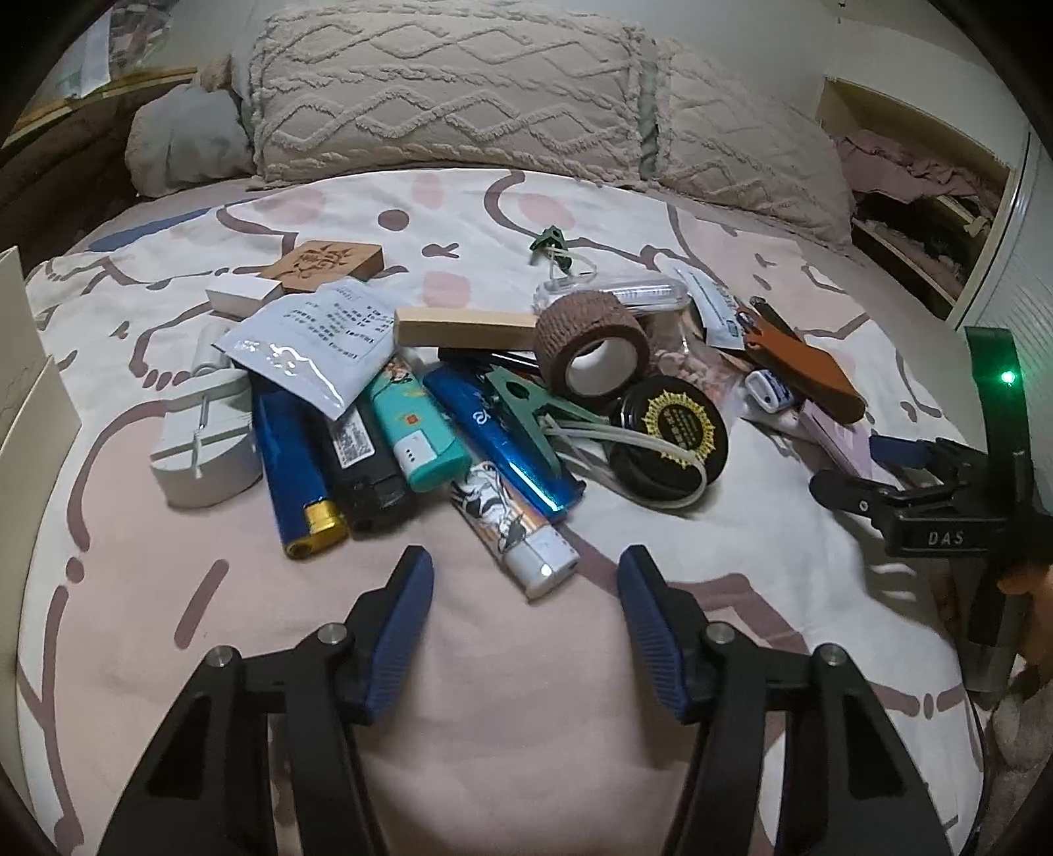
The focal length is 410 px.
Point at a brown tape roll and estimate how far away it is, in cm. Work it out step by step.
Location: (590, 349)
Endpoints: (544, 380), (630, 314)
Apparent span = sqrt((630 - 544)**2 + (380 - 314)**2) = 108 px
Actual span ~ 4.0 cm
Distance from the camera = focal length * actual span / apparent span = 410 * 4.0 / 108 = 15.2 cm
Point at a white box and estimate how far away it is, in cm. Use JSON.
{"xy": [235, 295], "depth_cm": 18.4}
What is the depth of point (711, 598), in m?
0.12
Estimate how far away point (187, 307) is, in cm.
19.3
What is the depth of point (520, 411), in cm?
14.2
